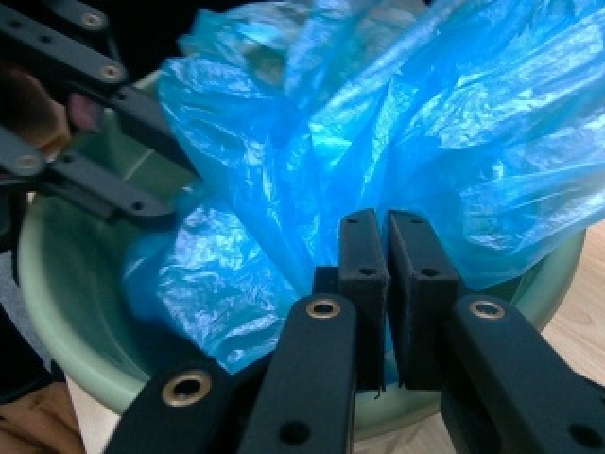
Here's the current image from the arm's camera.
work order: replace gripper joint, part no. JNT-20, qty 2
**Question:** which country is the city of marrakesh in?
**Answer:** morocco

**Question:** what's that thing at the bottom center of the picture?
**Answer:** it's a black gripper with two jaws.

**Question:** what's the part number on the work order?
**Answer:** JNT-20

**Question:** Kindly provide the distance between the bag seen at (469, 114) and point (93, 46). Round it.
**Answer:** 5 inches

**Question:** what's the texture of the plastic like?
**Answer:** shiny and wrinkled

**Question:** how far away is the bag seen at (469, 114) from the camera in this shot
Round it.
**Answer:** 5 inches

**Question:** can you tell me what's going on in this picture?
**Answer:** black robotic grippers are handling a crinkly blue plastic bag in a round green tub on a wooden surface.

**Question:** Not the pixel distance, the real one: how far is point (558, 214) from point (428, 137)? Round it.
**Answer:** 2 inches

